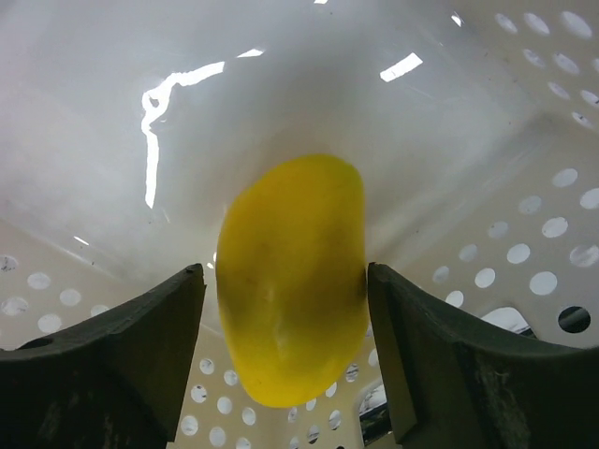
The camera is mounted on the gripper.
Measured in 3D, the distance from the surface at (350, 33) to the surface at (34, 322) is 169 mm.
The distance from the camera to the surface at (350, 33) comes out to 127 mm.
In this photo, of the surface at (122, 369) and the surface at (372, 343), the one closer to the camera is the surface at (122, 369).
